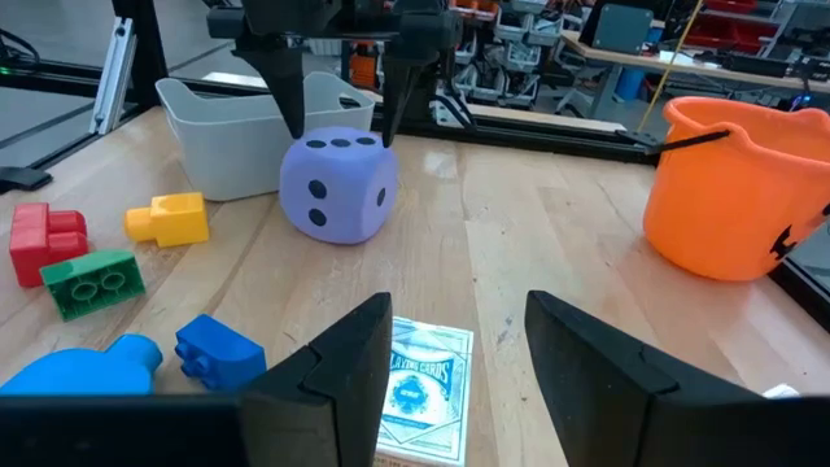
**Please report the distance between the lens and the white picture card at (424, 391).
A. 235 millimeters
B. 124 millimeters**
A. 235 millimeters

**how far left-right is the white picture card at (424, 391) relative to the hand**
Left by 6 millimeters

**How much do I need to move up or down, in my own frame, to center the gripper on the white picture card at (424, 391)?
A. up by 109 millimeters
B. down by 109 millimeters**
B. down by 109 millimeters

